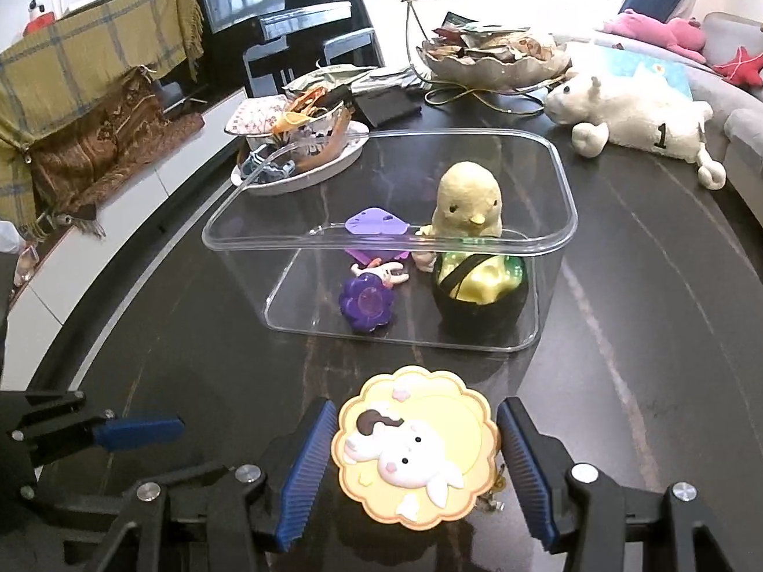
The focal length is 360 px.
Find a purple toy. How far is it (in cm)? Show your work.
Location: (367, 300)
Edges: (342, 314), (391, 290)
Size in the image = √((391 - 342)² + (314 - 290)²) = 55 px
Real size ≈ 3.8 cm
Depth = focal length · real size / size in the image = 360 · 3.8 / 55 = 24.9 cm
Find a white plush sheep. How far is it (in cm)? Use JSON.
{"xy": [640, 112], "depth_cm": 37.1}
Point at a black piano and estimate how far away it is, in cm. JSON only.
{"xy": [270, 21], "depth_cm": 114.6}
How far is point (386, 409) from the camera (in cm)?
11.6
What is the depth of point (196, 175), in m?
1.21
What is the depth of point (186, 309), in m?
0.30
